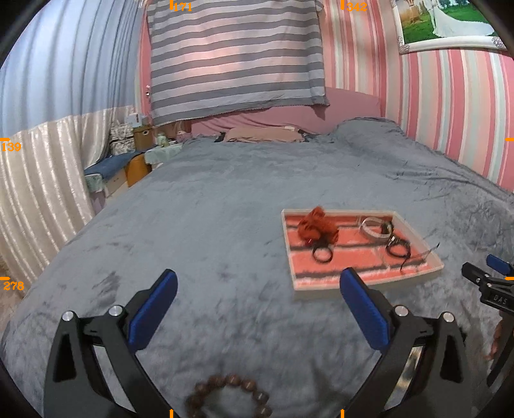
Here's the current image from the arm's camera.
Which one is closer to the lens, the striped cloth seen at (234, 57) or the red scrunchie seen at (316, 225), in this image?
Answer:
red scrunchie
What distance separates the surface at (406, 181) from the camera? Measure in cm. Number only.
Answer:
70.9
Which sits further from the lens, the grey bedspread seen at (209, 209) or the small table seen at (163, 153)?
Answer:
small table
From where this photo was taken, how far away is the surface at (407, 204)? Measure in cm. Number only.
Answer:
56.5
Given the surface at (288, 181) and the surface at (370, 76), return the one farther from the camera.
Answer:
surface at (370, 76)
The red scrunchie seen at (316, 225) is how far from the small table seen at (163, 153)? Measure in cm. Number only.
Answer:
173.2
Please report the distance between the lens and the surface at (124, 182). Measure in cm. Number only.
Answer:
157.8
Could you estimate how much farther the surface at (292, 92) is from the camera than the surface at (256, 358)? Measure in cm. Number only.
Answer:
142.8
